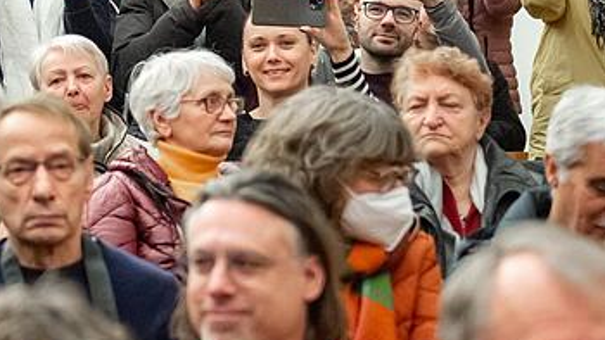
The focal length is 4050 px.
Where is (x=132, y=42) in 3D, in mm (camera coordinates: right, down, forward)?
(-529, -398, 12587)

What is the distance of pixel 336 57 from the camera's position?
38.3ft

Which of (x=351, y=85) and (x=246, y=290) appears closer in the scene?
(x=246, y=290)

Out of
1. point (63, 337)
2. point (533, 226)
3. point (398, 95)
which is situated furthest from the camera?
point (398, 95)

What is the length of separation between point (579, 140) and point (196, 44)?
3.72 meters

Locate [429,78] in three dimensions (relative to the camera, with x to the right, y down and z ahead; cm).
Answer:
(32, -23, 1025)

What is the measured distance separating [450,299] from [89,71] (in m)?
5.76

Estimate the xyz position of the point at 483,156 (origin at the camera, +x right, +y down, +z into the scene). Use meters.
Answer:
(0.46, -0.04, 10.35)

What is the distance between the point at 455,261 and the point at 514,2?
735cm

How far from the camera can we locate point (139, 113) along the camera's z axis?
10604mm

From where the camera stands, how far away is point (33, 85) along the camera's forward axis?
11.5 metres

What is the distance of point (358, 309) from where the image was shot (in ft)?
27.4

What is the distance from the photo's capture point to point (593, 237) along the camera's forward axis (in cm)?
860

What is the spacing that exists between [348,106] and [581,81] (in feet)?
20.3

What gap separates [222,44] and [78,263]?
4316 mm

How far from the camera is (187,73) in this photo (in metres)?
10.6

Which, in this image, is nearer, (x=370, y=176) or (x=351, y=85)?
(x=370, y=176)

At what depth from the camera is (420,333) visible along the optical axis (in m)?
8.43

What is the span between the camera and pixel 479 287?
554 cm

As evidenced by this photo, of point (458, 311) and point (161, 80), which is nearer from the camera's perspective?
point (458, 311)

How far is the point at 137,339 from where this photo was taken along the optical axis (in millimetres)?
7760

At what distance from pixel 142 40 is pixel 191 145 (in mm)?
1989

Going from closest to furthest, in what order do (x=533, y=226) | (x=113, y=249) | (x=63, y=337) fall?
(x=63, y=337) < (x=533, y=226) < (x=113, y=249)
